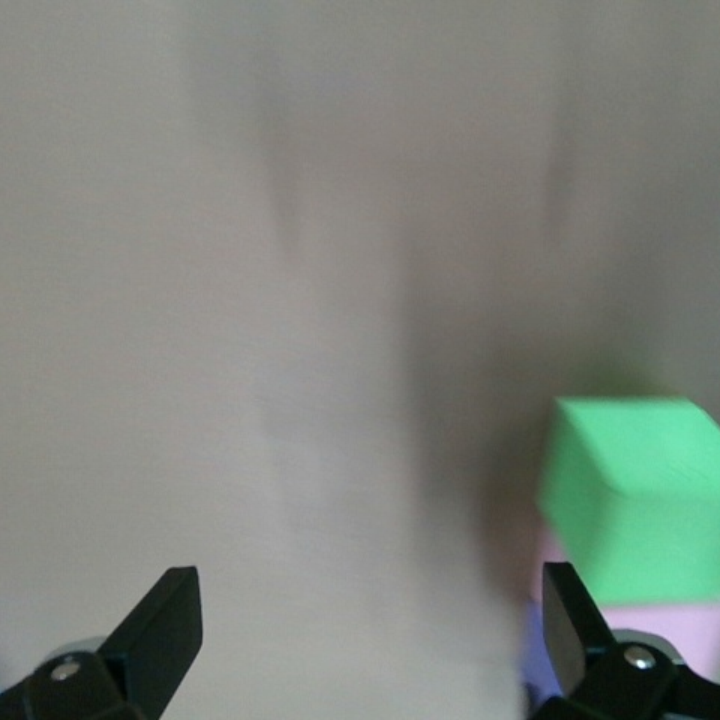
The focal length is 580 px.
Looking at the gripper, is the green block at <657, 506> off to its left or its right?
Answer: right
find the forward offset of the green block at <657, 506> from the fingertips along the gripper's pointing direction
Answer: 0.028 meters
